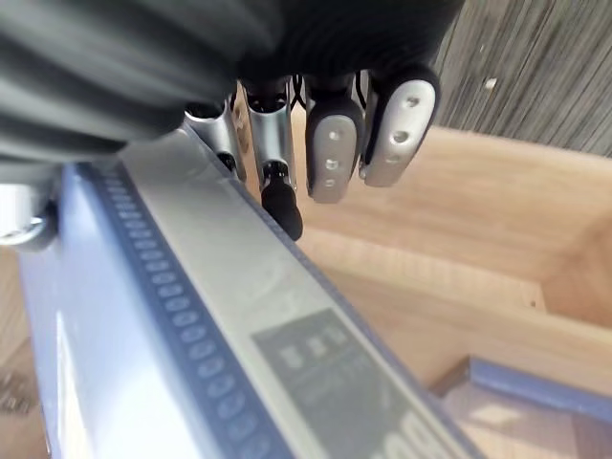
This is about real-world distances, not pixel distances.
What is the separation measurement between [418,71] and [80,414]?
0.443ft

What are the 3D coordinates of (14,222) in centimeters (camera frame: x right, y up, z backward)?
(-7.4, 0.5, -7.5)

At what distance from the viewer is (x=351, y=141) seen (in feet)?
0.285

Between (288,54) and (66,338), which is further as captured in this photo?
(66,338)

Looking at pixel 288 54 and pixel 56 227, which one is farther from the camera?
pixel 56 227

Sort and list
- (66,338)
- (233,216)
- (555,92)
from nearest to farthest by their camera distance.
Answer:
(233,216)
(66,338)
(555,92)

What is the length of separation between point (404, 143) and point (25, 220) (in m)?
0.107

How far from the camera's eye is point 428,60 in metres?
0.070

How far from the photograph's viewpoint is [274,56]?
0.192 ft

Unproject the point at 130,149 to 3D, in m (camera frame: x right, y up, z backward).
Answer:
(-0.045, 0.025, -0.079)

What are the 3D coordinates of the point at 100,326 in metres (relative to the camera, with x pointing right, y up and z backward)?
(-0.044, -0.019, -0.065)

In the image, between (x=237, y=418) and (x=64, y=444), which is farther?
(x=64, y=444)

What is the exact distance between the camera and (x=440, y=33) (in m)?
0.062

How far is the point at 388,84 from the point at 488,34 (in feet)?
2.065

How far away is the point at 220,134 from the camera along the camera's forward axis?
0.323ft

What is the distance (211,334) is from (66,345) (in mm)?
81

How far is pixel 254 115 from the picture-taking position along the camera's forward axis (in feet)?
0.351

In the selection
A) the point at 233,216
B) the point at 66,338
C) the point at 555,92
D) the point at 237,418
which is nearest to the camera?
the point at 237,418

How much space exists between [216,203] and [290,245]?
0.022 metres

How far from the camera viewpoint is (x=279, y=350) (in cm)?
4.8

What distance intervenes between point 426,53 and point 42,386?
0.239m

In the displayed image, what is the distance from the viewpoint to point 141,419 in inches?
2.03

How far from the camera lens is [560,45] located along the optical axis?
0.486 meters
